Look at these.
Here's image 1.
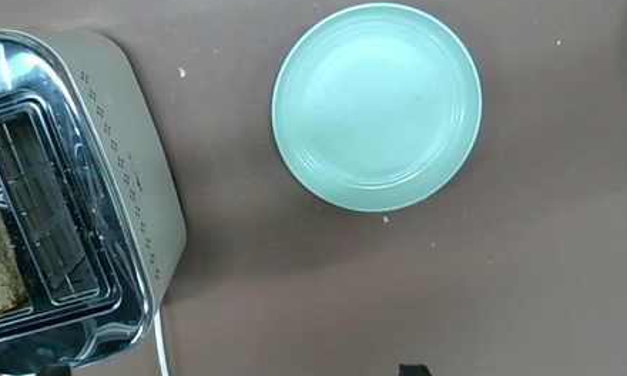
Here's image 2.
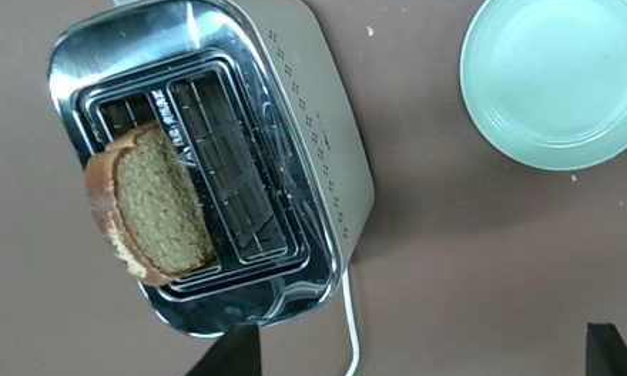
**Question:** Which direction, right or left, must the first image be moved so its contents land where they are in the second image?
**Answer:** Right.

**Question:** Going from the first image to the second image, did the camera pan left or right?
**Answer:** Left.

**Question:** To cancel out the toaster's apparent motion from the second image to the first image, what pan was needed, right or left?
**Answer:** Left.

